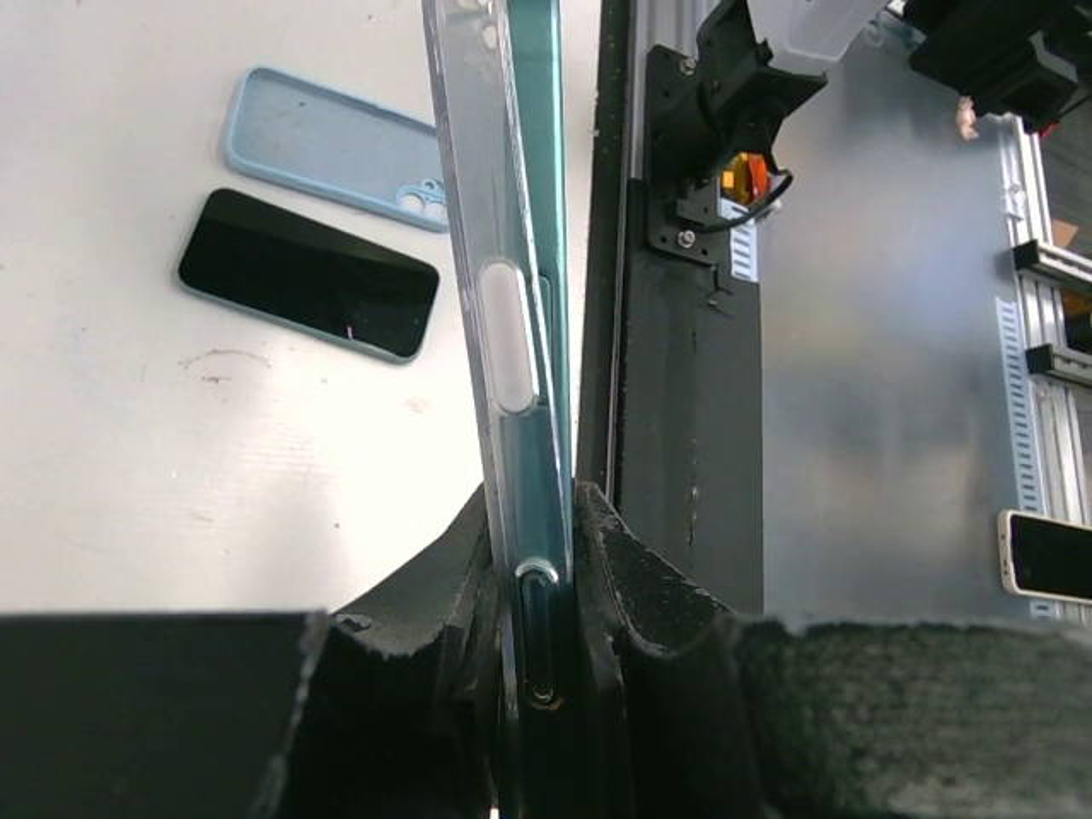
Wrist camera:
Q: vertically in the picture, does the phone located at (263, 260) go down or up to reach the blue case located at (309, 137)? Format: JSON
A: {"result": "up"}
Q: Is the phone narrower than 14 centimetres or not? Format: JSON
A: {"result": true}
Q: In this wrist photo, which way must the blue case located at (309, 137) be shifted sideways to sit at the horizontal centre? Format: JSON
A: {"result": "right"}
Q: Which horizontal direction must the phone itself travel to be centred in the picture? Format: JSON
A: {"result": "right"}
